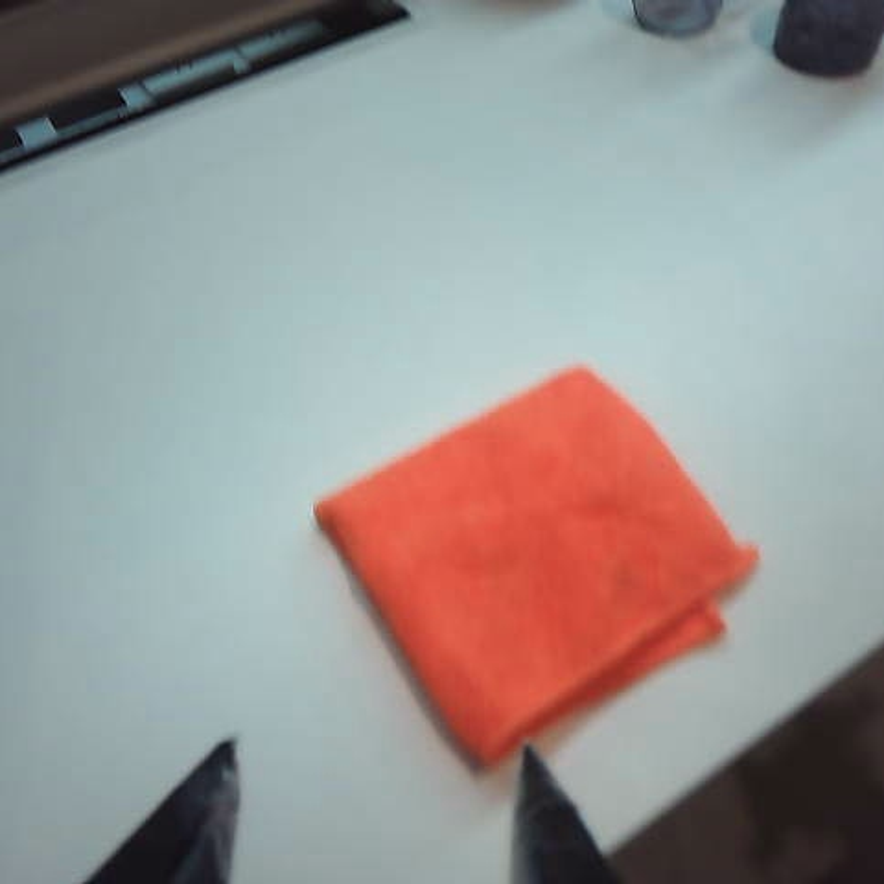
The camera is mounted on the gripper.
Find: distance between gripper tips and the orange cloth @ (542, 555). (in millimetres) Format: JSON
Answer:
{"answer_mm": 284}
